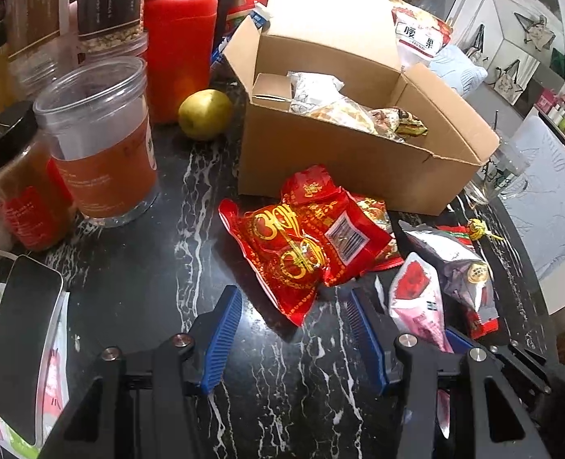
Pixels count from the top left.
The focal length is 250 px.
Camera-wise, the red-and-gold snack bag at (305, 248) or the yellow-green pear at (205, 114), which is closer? red-and-gold snack bag
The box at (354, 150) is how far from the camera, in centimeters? 17
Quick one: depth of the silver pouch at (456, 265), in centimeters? 17
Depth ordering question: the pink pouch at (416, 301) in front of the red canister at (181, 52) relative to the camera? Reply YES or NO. YES
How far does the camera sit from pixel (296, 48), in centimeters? 29
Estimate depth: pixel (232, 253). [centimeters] 18
